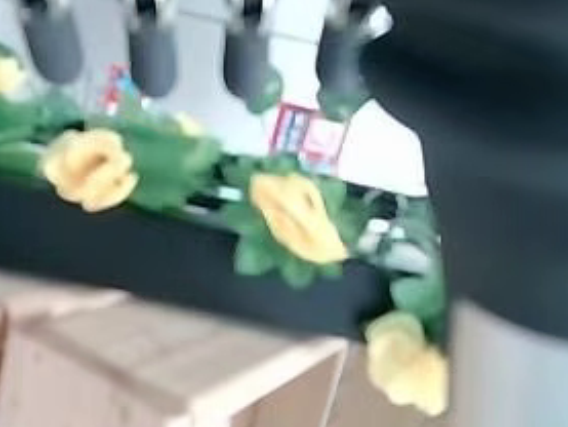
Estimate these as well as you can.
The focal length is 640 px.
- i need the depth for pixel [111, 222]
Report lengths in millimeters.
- About 166 millimeters.
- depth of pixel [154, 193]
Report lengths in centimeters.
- 17.8 centimeters.
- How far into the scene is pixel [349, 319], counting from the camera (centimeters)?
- 17.2 centimeters, roughly.
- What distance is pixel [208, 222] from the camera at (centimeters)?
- Depth: 17.0 centimeters.
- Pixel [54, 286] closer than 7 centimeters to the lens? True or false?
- false
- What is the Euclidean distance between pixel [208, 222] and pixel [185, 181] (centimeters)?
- Looks like 2.1 centimeters.
